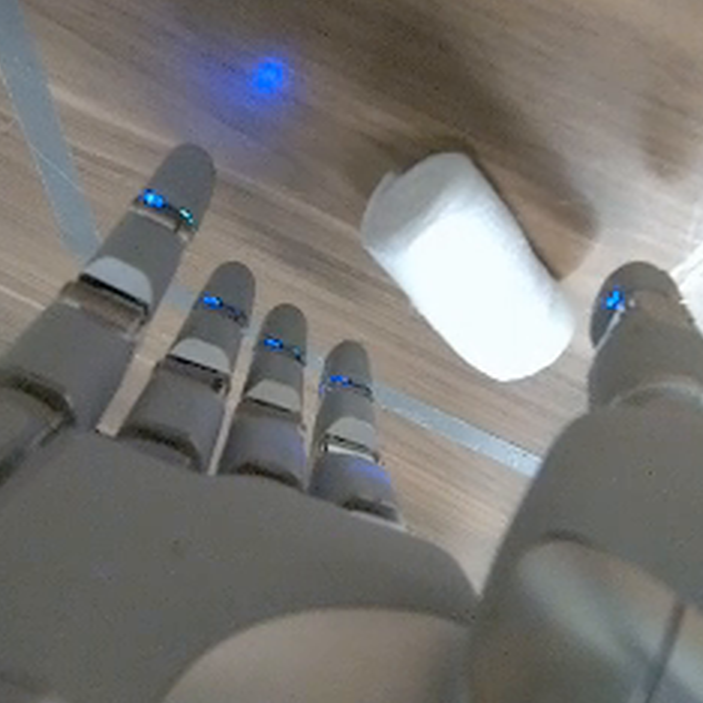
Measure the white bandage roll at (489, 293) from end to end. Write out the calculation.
True size ≈ 6.1 cm
Edges: (395, 172), (546, 366)
Size in pixels = √((546 − 395)² + (366 − 172)²) = 246 px
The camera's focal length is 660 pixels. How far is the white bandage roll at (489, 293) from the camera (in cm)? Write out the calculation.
Depth = focal length × true size / size in pixels = 660 × 6.1 / 246 = 16.4 cm
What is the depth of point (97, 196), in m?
0.25
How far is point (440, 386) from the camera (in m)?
0.26
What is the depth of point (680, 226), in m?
0.16
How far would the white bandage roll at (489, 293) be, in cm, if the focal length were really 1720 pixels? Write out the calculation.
Depth = focal length × true size / size in pixels = 1720 × 6.1 / 246 = 42.7 cm
